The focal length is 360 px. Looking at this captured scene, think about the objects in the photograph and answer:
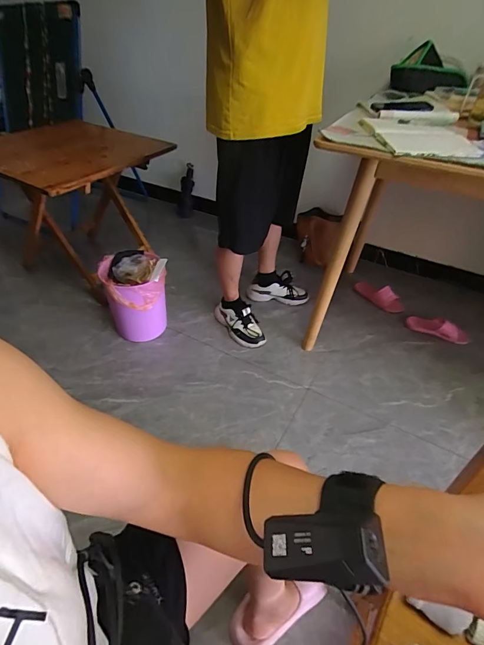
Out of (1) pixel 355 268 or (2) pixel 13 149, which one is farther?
(1) pixel 355 268

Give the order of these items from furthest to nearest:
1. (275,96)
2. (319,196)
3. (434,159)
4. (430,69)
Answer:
1. (319,196)
2. (430,69)
3. (275,96)
4. (434,159)

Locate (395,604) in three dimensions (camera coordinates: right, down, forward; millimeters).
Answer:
(203, 371, 480)

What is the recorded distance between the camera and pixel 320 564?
194 mm

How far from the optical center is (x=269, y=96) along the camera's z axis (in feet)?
2.92

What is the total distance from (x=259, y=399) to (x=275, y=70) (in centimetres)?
89.7

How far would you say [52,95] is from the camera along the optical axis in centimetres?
159.5

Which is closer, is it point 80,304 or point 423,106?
point 423,106

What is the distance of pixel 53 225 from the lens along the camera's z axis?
4.382 ft

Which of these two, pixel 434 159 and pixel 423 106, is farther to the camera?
pixel 423 106

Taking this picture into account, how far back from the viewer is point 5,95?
173.3 cm

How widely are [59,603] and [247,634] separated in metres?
0.69

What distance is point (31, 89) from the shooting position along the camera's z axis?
163.6 centimetres

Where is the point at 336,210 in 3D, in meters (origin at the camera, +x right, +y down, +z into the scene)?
(0.440, -0.523, 1.696)

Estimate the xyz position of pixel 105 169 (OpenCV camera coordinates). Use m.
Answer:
(-0.427, -0.476, 1.135)

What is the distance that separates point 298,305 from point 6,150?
1.22 metres

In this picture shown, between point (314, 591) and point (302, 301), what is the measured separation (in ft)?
3.37

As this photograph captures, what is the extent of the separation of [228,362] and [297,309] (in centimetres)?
42.2

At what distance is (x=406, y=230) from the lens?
5.230ft

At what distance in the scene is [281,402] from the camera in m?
1.16

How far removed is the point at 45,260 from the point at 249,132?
4.745ft

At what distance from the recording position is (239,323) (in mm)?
1341

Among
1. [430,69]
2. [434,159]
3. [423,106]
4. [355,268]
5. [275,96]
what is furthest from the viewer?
[355,268]
